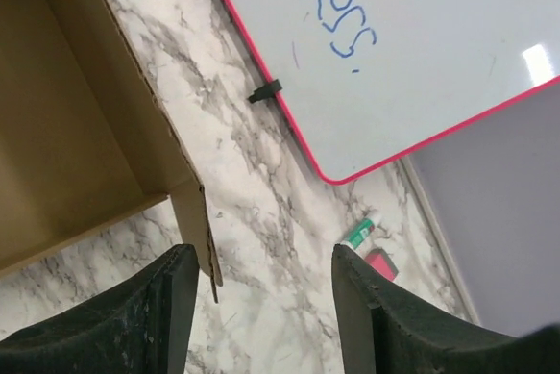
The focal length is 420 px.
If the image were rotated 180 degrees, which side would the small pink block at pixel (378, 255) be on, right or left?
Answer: left
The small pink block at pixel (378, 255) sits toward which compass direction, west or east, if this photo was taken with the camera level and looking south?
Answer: west
